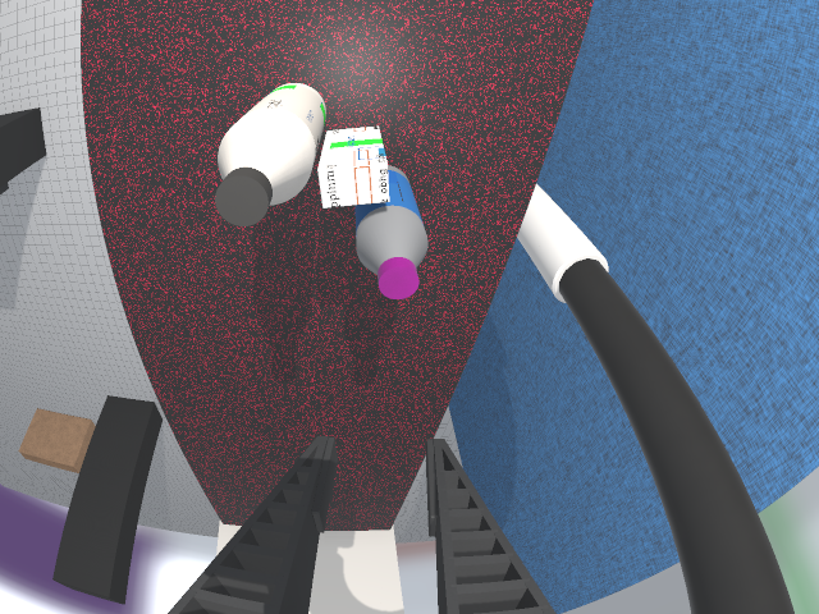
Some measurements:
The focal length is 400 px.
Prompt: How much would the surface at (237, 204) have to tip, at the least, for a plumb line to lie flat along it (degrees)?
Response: 90 degrees

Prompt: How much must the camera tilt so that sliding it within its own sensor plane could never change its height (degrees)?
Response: 41 degrees

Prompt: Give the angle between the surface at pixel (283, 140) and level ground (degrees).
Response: 65 degrees

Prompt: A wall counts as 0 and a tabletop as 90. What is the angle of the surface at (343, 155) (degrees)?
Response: 0 degrees

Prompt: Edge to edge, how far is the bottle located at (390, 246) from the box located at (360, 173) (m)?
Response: 0.011 m

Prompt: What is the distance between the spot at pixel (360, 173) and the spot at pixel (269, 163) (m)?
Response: 0.090 m

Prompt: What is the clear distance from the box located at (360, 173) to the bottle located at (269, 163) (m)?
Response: 0.005 m

